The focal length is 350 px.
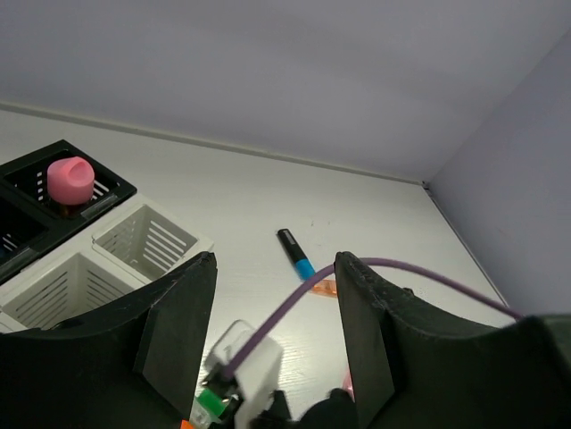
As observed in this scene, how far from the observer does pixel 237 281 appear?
528 millimetres

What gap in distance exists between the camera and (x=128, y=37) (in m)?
0.570

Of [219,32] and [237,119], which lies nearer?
[219,32]

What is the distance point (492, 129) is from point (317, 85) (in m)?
0.511

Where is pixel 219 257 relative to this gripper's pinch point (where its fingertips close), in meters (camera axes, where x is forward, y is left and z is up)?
(0.393, 0.101, -0.043)

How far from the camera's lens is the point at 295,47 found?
0.655 m

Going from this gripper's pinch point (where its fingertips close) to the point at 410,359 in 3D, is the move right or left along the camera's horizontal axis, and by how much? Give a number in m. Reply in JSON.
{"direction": "right", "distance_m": 0.027}

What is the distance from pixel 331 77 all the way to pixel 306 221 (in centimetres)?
30.4

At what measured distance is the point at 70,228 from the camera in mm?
329

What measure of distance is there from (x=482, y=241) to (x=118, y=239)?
875 mm

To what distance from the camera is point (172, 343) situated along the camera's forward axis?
0.096 meters

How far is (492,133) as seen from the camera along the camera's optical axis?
0.908 metres

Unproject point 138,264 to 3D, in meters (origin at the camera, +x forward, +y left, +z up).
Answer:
(0.445, 0.191, -0.058)

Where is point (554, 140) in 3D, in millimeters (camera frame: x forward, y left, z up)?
(777, -600, 177)

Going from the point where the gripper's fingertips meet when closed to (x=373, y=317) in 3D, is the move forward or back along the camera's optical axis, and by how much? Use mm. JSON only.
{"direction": "back", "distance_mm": 66}

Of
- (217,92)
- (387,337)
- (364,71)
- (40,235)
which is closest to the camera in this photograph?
(387,337)

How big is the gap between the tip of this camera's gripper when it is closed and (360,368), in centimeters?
6.2

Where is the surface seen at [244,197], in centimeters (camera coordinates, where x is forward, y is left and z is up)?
(65.8, 8.3, 4.1)

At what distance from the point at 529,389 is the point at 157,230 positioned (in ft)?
1.333

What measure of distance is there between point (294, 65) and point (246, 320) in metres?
0.488

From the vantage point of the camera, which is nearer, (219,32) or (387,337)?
(387,337)

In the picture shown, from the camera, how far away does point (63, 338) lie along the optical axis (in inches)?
2.03

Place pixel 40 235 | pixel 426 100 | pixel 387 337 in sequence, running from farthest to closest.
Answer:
1. pixel 426 100
2. pixel 40 235
3. pixel 387 337

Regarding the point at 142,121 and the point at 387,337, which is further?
the point at 142,121

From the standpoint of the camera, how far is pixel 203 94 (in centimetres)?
68.0

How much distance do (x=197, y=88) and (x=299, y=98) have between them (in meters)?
0.211

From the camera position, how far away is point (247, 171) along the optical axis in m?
0.719
